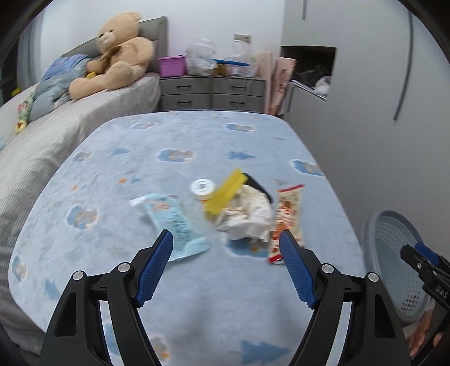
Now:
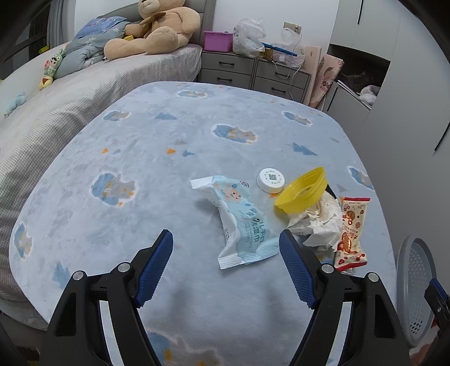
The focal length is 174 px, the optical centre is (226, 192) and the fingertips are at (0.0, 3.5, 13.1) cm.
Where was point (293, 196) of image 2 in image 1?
[213, 198]
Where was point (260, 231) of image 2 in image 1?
[182, 231]
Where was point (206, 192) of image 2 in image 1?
[140, 207]
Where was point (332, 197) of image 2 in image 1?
[258, 191]
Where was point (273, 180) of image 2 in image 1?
[202, 188]
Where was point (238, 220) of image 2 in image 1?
[161, 225]
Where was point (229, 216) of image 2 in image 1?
[154, 222]
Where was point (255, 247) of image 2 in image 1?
[181, 245]
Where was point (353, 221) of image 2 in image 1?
[291, 209]
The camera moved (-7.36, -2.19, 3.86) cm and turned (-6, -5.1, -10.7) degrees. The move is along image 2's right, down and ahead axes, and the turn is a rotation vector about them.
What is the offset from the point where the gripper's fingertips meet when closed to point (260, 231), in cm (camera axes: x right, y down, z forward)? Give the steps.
In image 1: (182, 231)
Lens distortion: small
With the camera's turn undone = (182, 231) rotated by (6, 5.1, 10.7) degrees = (194, 205)
Disparity in x = 194 - 260 = -66 px
Pixels from centre = 194 - 226 = -32 px
Depth = (focal length · move right - pixels from centre · move ahead) / disparity = (174 · (-7.36) - (-32) · 3.86) / (-66) = (-1280.64 - (-123.52)) / (-66) = -1157.12 / (-66) = 17.5 cm
Right of the camera ≈ 3.6 cm
Down from the camera ≈ 4.0 cm
Offset = (right, down, depth) - fingertips = (3.6, 4.0, 17.5) - (0.0, 3.5, 13.1) = (3.6, 0.5, 4.4) cm
Between the fingers? no
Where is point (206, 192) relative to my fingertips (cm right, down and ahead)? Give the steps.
In image 1: (140, 207)
Lens distortion: too large to triangulate
Depth by eye ≈ 18.1 cm
Right of the camera = (x - centre x) · depth / focal length = (206 - 226) · 18.1 / 174 = -2.1 cm
Down from the camera = (y - centre y) · depth / focal length = (192 - 192) · 18.1 / 174 = 0.0 cm
Offset = (right, down, depth) - fingertips = (-2.1, 0.0, 18.1) - (0.0, 3.5, 13.1) = (-2.1, -3.5, 5.0) cm
Between the fingers? no
